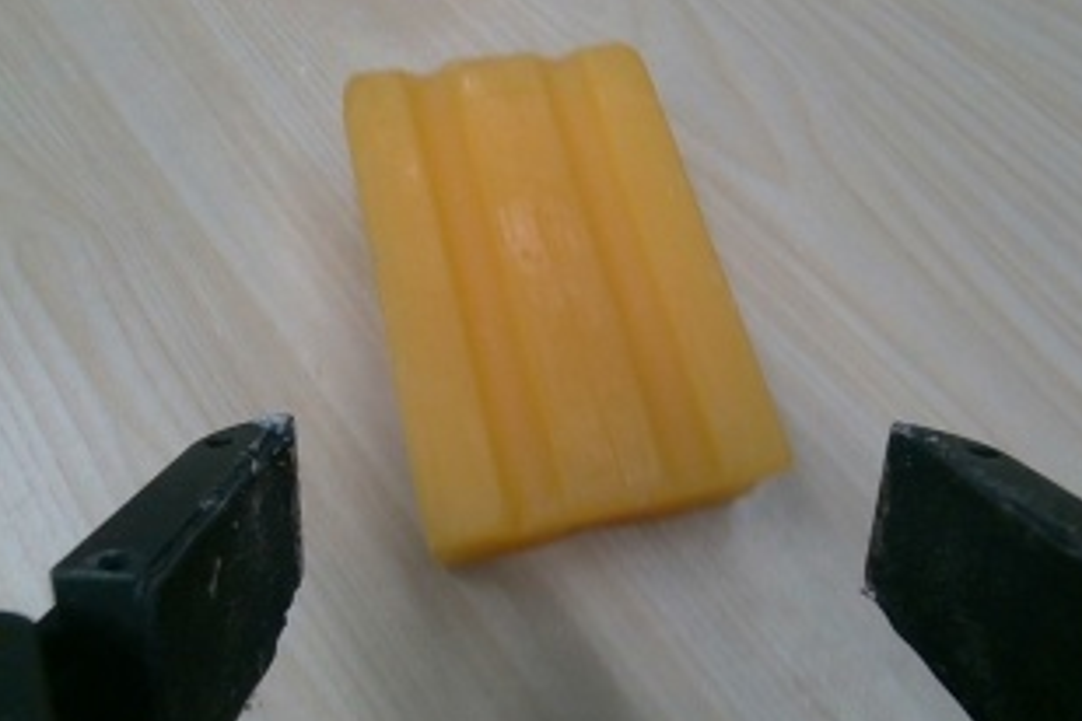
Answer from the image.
open gripper how much for the yellow-orange block near (590, 418) (cm)? Number only.
6.9
From where this photo was taken, how far away is the yellow-orange block near (590, 418) (cm)? Number only.
14.6
